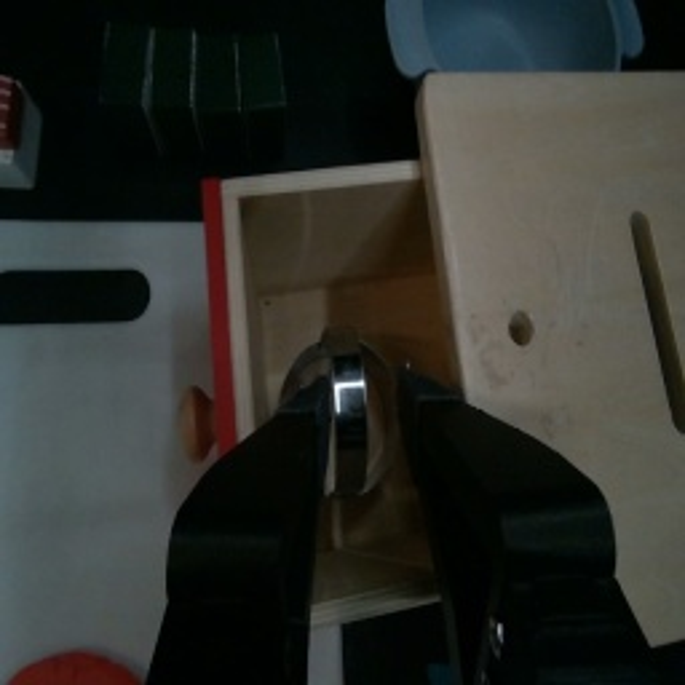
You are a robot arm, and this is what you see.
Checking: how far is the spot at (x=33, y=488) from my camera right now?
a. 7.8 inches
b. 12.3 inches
a.
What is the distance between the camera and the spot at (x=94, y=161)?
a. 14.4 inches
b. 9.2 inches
b.
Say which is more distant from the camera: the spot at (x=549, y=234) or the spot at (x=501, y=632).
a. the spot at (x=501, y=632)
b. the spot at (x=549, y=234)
b.
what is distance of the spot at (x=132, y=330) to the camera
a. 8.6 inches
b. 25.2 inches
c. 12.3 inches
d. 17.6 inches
a.
